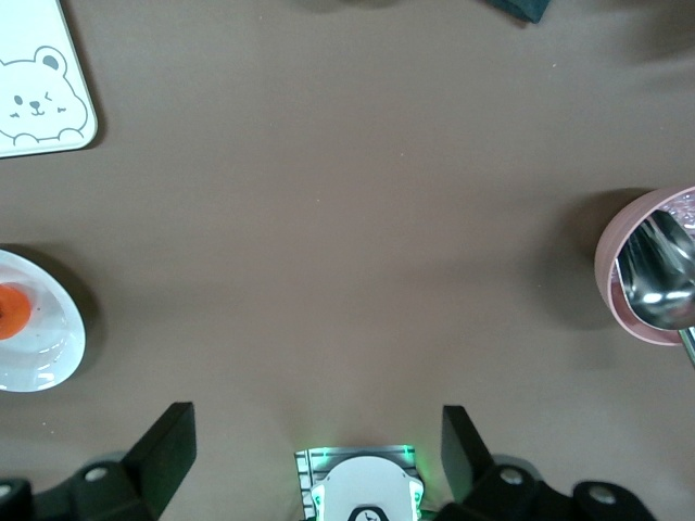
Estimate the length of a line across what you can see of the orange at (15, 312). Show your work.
Actual span: about 5.9 cm
Edge pixels: (15, 289), (15, 333)
Span in the image = 333 - 289 = 44 px
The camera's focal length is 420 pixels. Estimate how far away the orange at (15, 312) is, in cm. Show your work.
Depth = focal length * actual span / span in the image = 420 * 5.9 / 44 = 56.3 cm
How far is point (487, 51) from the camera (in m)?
0.46
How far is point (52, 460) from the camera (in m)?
0.69
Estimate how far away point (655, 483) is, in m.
0.70
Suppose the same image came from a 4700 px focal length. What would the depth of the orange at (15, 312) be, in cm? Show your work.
Depth = focal length * actual span / span in the image = 4700 * 5.9 / 44 = 630.2 cm
